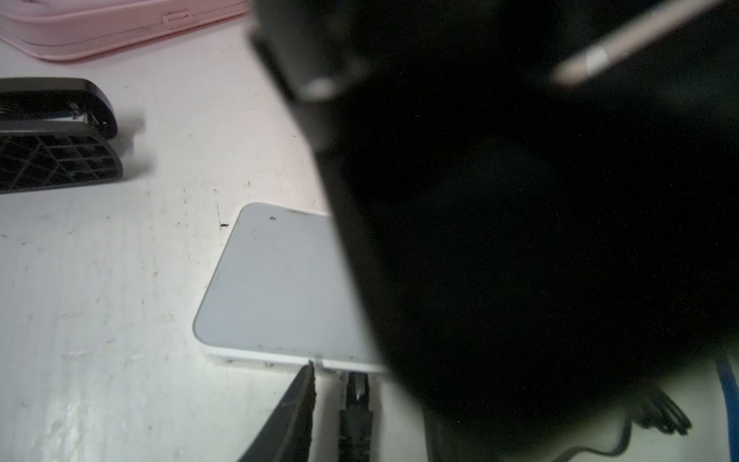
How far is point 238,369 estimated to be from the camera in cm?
10.9

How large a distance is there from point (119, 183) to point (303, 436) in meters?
0.154

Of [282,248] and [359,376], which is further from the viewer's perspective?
[282,248]

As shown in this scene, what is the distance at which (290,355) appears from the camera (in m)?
0.106

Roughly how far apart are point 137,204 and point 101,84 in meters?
0.107

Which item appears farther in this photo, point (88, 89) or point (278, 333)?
point (88, 89)

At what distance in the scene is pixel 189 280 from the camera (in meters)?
0.123

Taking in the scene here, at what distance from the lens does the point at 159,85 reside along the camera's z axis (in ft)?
0.625

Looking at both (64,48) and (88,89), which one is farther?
(64,48)

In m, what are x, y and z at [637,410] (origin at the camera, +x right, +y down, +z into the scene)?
(0.146, 0.093, 0.141)

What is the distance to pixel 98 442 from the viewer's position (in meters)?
0.088

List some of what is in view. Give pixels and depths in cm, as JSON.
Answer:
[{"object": "switch", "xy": [280, 288], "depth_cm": 11.9}]

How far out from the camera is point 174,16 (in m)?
0.221

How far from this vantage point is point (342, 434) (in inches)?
3.82

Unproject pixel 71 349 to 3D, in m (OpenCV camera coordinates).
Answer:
(-0.114, 0.044, 0.099)

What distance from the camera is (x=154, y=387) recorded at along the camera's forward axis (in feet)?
0.326

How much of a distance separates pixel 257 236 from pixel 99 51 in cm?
19.6

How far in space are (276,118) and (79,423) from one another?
0.610 ft
